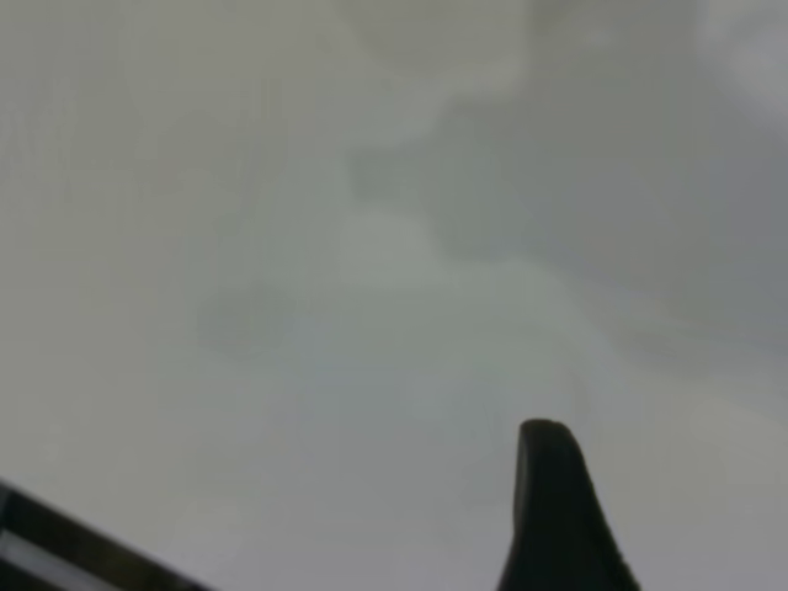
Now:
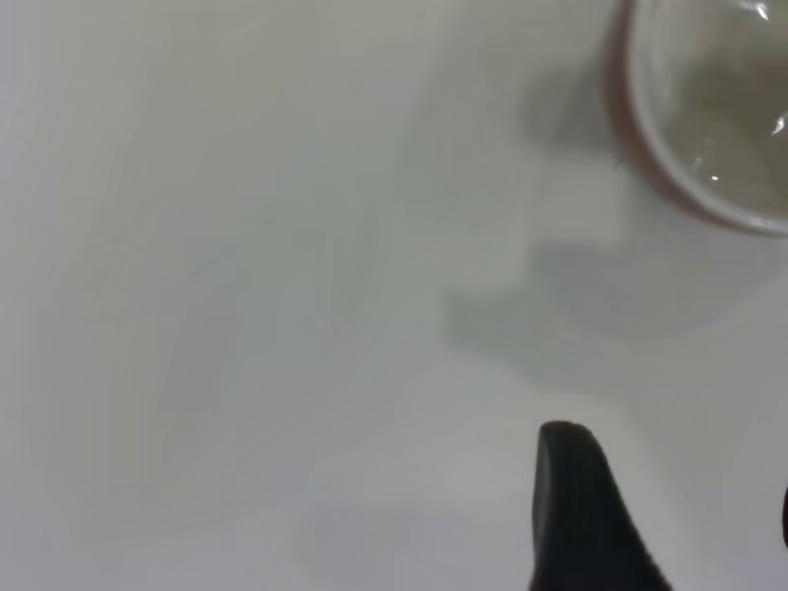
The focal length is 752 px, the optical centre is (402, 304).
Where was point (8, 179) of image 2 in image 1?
out of view
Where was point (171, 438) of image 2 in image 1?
out of view
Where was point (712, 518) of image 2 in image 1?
out of view
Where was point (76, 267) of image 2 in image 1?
out of view
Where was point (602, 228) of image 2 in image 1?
out of view
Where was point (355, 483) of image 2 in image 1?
out of view
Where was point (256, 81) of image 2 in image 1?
out of view
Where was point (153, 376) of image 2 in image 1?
out of view
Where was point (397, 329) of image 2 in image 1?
out of view
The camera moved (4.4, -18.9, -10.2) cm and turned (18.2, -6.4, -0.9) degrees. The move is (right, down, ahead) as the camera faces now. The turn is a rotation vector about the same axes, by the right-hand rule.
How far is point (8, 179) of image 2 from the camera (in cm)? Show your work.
Same point in image 1: out of view, so can't triangulate
Estimated depth: about 33.9 cm
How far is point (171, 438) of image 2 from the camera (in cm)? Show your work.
Same point in image 1: out of view, so can't triangulate
Estimated depth: about 34.6 cm
